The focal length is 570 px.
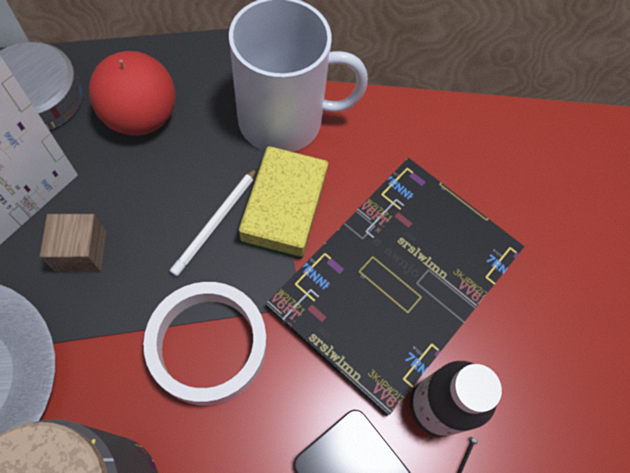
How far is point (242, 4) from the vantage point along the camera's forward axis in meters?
0.87

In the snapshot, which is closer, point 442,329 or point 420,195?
point 442,329

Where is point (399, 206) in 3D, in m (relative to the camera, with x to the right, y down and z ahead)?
(0.077, -0.027, 0.520)

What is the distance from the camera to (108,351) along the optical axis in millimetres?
467

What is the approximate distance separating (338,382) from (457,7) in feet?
2.07

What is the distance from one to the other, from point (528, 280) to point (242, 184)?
273 millimetres

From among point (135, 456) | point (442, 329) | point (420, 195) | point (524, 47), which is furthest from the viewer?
point (524, 47)

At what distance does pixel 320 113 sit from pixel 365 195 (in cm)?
8.7

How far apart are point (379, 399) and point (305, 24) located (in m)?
0.32

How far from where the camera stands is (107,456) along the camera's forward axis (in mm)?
317

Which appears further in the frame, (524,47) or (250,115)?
(524,47)

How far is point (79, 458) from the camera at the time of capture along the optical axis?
0.30 metres

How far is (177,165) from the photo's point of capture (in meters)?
0.54

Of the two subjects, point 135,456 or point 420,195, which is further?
point 420,195

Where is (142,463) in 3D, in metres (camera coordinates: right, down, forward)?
(-0.117, 0.154, 0.387)

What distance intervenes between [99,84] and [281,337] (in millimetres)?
268

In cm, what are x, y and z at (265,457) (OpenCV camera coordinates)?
(-3.8, 17.2, 44.3)

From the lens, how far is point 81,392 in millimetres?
453

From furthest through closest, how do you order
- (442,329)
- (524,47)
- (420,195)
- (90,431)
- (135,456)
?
(524,47) > (420,195) > (442,329) > (135,456) > (90,431)

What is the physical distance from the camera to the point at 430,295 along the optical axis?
488 mm

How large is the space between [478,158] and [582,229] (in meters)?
0.12

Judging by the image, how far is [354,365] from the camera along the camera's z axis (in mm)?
460

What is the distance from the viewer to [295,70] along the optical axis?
0.55 meters
